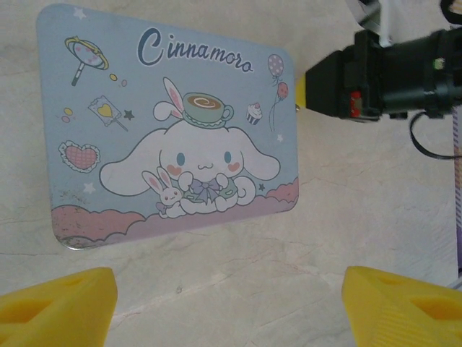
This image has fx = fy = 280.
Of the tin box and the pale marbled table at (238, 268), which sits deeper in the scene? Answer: The pale marbled table.
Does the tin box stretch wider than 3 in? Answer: Yes.
